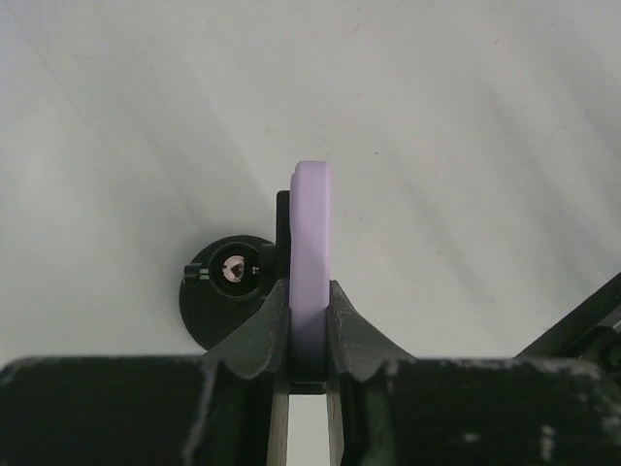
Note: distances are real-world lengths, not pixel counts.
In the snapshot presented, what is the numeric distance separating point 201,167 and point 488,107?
0.327 metres

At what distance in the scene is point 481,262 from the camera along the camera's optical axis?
40.5 cm

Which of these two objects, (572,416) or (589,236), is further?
(589,236)

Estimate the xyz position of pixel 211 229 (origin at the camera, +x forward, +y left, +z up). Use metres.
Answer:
(0.360, 0.098, 0.006)

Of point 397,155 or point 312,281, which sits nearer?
point 312,281

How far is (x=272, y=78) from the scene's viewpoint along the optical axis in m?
0.392

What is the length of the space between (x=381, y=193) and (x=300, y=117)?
0.115 metres

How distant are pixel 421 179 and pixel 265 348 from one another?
355 mm

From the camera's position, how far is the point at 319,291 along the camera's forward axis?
115 mm

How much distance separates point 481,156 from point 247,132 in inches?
10.16

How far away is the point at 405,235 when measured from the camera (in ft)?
1.291

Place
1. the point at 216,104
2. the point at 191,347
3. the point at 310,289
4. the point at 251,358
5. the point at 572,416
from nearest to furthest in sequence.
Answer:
the point at 572,416 → the point at 251,358 → the point at 310,289 → the point at 191,347 → the point at 216,104

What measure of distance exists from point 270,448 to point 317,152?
0.338 m

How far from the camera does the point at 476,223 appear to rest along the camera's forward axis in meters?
0.410

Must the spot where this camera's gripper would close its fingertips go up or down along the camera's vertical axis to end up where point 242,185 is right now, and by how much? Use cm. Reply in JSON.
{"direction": "up", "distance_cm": 6.7}

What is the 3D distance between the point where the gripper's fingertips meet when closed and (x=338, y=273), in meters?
0.229

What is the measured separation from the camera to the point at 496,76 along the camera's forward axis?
44.0 cm

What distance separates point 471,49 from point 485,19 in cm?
4.8

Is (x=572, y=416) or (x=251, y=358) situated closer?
(x=572, y=416)

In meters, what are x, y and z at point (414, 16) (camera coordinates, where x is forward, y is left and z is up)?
(0.433, -0.116, 0.253)

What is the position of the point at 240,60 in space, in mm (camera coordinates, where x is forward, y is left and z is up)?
(388, 76, 181)

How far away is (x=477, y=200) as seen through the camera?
41.4 cm

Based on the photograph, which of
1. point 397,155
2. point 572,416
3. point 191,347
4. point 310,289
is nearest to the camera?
point 572,416

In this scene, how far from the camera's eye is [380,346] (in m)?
0.084

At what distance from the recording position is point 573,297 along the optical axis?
41.9cm

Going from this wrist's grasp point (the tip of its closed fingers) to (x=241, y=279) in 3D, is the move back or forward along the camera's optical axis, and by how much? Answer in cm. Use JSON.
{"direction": "forward", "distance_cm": 18.1}

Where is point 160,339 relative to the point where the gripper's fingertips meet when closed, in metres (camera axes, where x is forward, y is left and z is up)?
(0.189, 0.136, -0.075)
